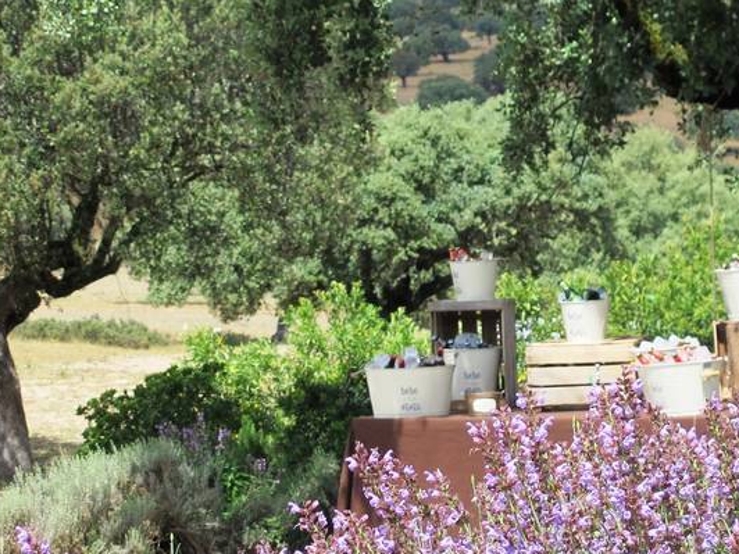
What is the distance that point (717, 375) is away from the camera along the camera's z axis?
13329 mm

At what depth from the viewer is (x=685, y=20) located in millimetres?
18328

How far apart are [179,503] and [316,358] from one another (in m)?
7.39

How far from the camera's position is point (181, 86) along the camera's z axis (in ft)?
102

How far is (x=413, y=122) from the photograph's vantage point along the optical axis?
5941 cm

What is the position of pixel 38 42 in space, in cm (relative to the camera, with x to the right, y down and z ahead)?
(-333, -236, 3028)

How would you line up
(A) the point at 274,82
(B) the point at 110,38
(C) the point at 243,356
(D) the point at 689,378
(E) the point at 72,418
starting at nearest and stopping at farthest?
(D) the point at 689,378 → (A) the point at 274,82 → (C) the point at 243,356 → (B) the point at 110,38 → (E) the point at 72,418

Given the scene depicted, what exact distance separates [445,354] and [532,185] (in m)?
43.8

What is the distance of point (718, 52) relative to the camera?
18183mm

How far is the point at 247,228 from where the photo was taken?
32.7 meters

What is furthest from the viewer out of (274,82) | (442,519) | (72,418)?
(72,418)

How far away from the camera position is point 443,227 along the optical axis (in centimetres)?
5581

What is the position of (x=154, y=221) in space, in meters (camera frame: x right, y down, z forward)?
(-2.22, -0.57, 31.09)

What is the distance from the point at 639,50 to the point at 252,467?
3.65 m

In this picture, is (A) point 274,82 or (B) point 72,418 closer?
(A) point 274,82

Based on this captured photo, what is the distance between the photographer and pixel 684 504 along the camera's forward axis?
651cm

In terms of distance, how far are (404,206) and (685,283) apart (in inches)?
1148

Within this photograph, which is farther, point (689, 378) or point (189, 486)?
point (189, 486)

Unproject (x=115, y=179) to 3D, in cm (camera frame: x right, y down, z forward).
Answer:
(-258, -99, 3063)

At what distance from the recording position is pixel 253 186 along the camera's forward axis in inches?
1244

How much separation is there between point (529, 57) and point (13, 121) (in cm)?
879

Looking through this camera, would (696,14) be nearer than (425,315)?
Yes

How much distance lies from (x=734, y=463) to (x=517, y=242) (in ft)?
171
